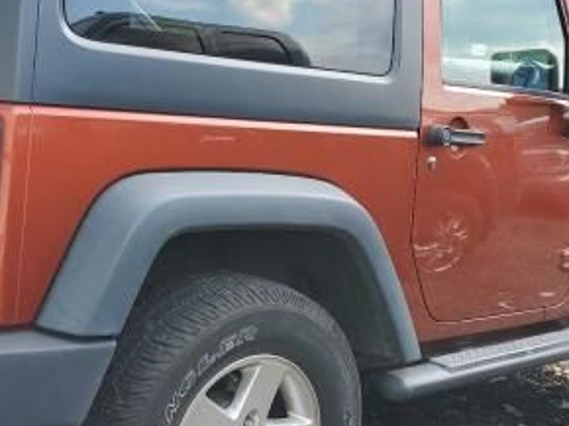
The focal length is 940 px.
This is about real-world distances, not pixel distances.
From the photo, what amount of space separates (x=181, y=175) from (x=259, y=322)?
430 millimetres

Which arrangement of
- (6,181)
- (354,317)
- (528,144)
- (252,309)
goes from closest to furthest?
(6,181), (252,309), (354,317), (528,144)

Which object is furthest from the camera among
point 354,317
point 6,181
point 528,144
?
point 528,144

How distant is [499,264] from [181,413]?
4.85 feet

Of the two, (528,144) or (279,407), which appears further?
(528,144)

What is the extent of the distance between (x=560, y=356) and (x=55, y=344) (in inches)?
81.5

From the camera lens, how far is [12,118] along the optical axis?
6.60 feet

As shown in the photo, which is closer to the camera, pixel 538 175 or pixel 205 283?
pixel 205 283

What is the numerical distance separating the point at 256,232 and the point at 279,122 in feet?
1.02

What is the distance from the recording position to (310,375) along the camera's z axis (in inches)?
101

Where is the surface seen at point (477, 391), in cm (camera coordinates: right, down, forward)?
(91, 85, 456)

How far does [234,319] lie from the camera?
233 centimetres

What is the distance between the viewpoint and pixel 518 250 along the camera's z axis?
340 cm

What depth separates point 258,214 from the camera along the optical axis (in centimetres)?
237

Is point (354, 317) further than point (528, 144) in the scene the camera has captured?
No

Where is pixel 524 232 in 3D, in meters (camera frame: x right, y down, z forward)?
(0.84, 0.07, 3.41)

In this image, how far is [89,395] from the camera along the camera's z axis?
210 centimetres

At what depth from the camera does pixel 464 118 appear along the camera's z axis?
312 cm

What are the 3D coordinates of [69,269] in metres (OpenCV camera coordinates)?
(-0.49, 0.13, 2.12)

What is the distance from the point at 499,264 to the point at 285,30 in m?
1.21

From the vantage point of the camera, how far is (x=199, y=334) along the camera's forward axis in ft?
7.43

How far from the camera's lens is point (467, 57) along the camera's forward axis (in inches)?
129

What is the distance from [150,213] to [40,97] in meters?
0.36
